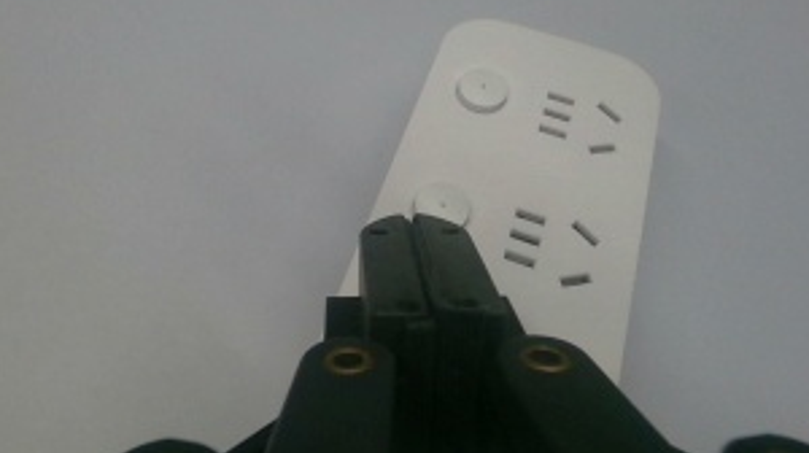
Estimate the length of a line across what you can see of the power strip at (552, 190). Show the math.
Real size ≈ 6.6 cm
Edge pixels: (406, 130), (640, 227)
Apparent size = √((640 - 406)² + (227 - 130)²) = 253 px
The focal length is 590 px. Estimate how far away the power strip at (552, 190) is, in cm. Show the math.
Distance from the camera = focal length × real size / apparent size = 590 × 6.6 / 253 = 15.4 cm
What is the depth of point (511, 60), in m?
0.17
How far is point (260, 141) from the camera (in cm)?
19.7
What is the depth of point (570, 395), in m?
0.06
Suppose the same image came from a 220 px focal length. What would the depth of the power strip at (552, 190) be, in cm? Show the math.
Distance from the camera = focal length × real size / apparent size = 220 × 6.6 / 253 = 5.7 cm
